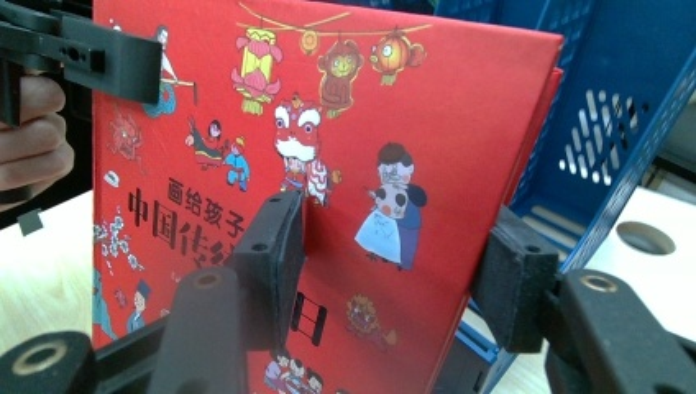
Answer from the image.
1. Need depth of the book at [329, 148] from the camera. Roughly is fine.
The book at [329, 148] sits about 9 cm away.
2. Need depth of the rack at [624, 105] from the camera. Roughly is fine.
The rack at [624, 105] sits about 30 cm away.
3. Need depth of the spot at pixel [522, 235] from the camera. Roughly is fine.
The spot at pixel [522, 235] sits about 8 cm away.
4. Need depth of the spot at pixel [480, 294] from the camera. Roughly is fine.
The spot at pixel [480, 294] sits about 8 cm away.
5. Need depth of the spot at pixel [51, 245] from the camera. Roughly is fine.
The spot at pixel [51, 245] sits about 41 cm away.
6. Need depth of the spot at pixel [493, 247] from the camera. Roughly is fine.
The spot at pixel [493, 247] sits about 8 cm away.
